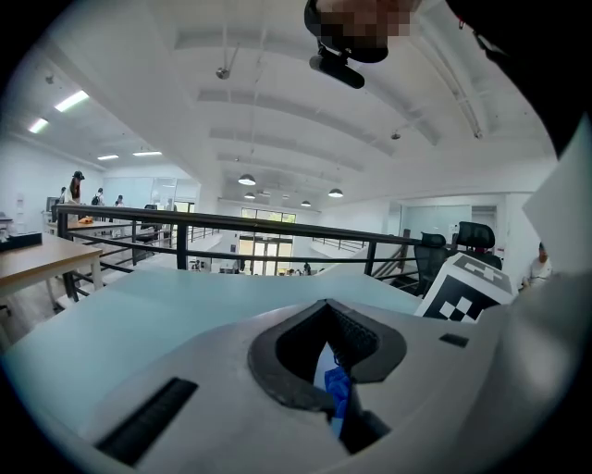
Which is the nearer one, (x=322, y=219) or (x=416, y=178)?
(x=416, y=178)

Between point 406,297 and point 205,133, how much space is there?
5.518m

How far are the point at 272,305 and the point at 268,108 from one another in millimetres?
3881

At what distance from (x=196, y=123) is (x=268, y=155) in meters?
2.644

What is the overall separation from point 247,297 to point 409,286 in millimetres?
1743

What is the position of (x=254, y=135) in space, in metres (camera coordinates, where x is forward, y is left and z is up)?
(3.847, 1.213, 3.059)

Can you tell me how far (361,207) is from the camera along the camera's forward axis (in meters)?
5.154

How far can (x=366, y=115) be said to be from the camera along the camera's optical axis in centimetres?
252.8

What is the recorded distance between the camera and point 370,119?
2.635 meters

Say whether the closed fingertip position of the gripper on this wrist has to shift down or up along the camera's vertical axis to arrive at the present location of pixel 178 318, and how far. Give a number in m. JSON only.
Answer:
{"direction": "down", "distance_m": 0.166}

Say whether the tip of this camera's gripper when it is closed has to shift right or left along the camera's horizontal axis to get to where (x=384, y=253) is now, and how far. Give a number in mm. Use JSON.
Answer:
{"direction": "right", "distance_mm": 2091}

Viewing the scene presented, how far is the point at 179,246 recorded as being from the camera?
69.5 centimetres

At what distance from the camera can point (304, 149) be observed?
436.1 centimetres

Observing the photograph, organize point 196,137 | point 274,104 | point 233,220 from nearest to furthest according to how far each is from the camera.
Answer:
1. point 233,220
2. point 274,104
3. point 196,137

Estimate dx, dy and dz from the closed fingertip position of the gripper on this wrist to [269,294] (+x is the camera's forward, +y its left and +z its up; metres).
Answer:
(0.369, 0.093, -0.183)

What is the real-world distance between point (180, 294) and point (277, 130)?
4572mm

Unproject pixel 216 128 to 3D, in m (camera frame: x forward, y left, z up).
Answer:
(3.353, 2.325, 3.156)

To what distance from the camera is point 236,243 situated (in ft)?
21.082

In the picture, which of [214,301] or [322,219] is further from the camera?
[322,219]

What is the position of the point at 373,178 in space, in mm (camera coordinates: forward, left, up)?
(4681, -3087, 2021)

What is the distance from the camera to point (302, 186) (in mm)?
6680

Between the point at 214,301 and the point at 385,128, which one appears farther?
the point at 385,128

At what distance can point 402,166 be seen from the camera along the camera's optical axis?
3606mm

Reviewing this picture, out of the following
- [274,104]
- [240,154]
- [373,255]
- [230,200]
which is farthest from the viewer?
[230,200]

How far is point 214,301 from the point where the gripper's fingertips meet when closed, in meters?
0.401

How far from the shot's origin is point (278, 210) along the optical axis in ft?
22.513

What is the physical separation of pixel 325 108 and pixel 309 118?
18.30 inches
